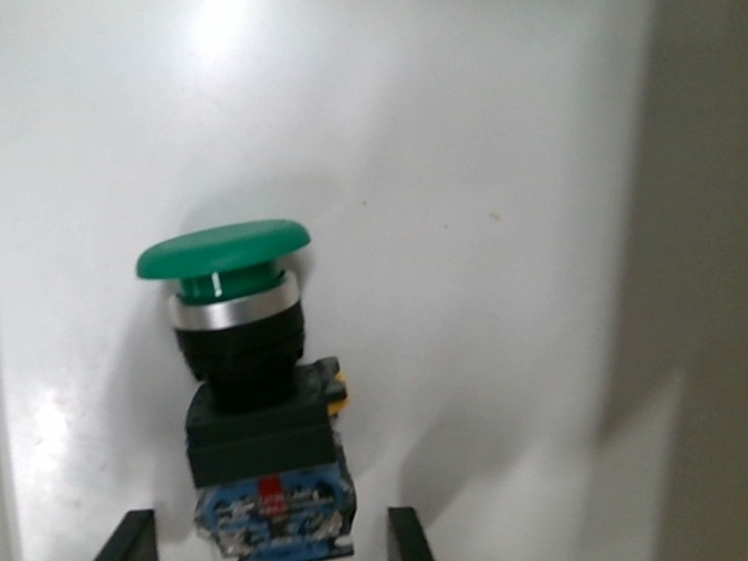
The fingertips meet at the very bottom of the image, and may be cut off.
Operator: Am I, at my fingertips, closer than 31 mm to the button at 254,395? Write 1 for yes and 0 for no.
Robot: 0
